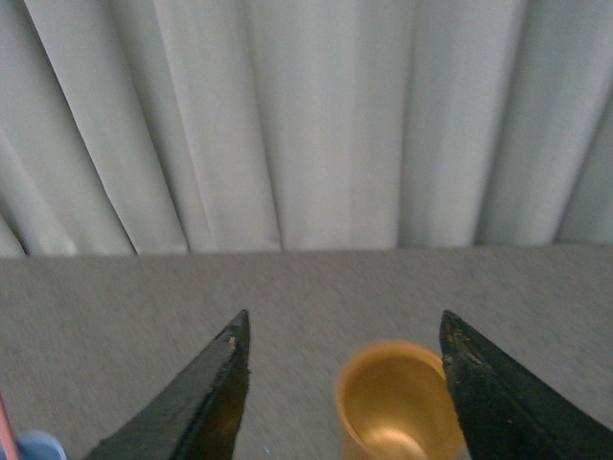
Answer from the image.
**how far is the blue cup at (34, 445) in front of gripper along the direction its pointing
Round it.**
Around 0.07 m to go.

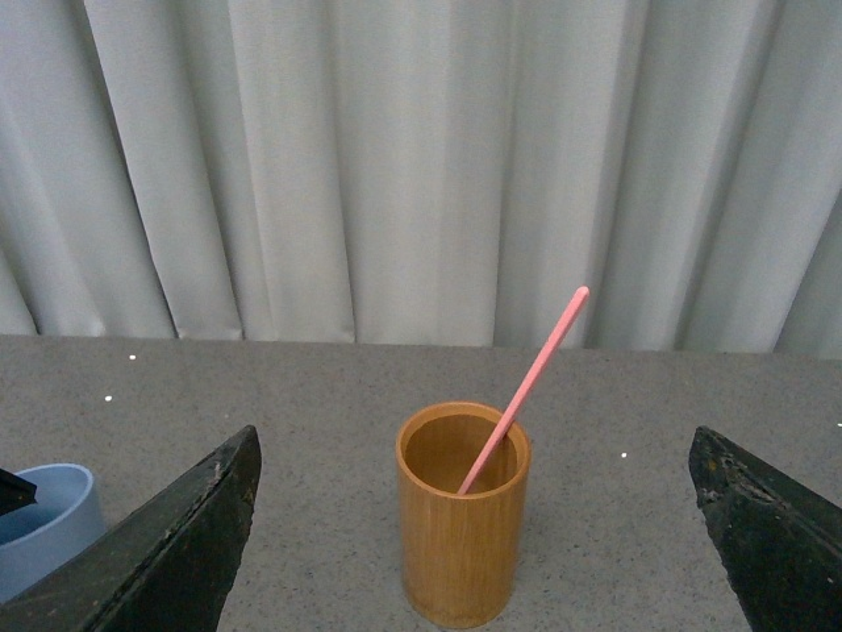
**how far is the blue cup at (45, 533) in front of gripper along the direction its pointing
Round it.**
Around 0.12 m to go.

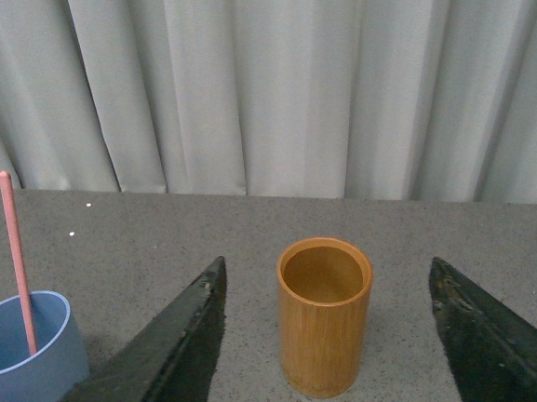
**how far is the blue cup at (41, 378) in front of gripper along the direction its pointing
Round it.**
Around 0.08 m to go.

